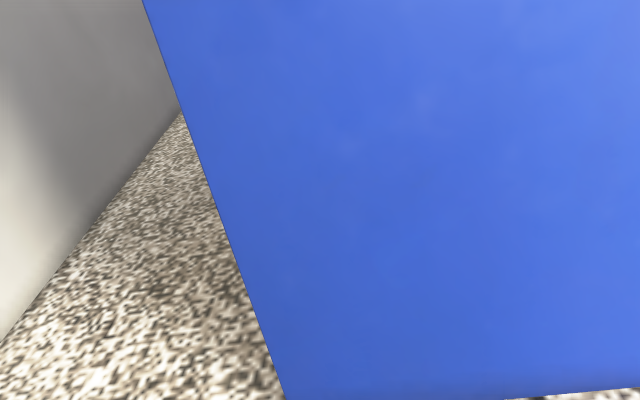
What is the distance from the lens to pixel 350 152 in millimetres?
339

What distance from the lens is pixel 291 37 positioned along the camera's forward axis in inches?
11.87

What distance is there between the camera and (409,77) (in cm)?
31.1

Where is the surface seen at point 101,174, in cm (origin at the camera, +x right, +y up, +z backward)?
(-43.6, 5.1, -99.6)

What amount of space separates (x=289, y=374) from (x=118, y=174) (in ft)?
2.48

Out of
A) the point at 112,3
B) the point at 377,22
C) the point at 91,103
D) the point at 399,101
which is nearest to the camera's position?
the point at 377,22

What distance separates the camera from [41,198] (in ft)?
2.67

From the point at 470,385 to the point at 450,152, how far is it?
0.24 metres

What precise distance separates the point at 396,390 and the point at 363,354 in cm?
5.6

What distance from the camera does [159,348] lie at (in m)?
0.62

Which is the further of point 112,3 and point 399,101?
point 112,3

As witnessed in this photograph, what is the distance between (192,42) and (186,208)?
64.9 cm

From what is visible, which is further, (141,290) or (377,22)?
(141,290)

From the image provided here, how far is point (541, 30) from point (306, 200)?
18.4 centimetres

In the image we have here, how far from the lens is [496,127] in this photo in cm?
32.5

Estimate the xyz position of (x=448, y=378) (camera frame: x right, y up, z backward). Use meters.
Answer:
(0.116, -0.161, -0.449)

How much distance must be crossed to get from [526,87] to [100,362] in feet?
1.87

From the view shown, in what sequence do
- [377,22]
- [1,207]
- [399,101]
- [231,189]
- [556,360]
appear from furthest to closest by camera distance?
[1,207], [556,360], [231,189], [399,101], [377,22]

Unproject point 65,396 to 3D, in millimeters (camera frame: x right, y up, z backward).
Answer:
(-295, -228, -579)

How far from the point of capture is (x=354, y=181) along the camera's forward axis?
350mm

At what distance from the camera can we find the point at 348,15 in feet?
0.96

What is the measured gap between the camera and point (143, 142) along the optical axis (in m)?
1.19
